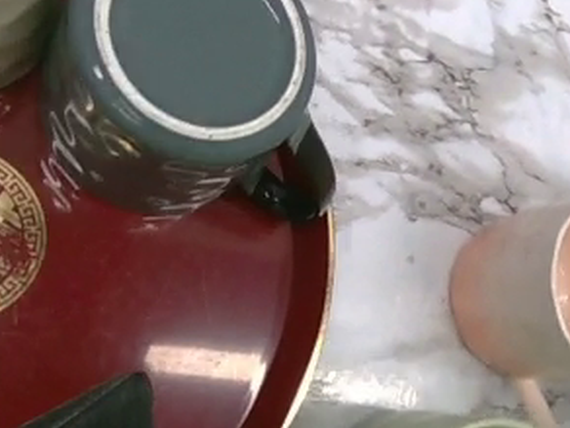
Does the dark grey mug seen at column 174, row 67 lie beyond 15 centimeters of the camera?
(A) Yes
(B) No

A

Next, the distance between pixel column 34, row 337 and the dark grey mug seen at column 174, row 67.
(A) 12.6 centimeters
(B) 6.5 centimeters
(C) 47.2 centimeters
(D) 24.4 centimeters

A

Is it more than 46 centimeters from the camera to pixel column 20, row 278?
(A) No
(B) Yes

A

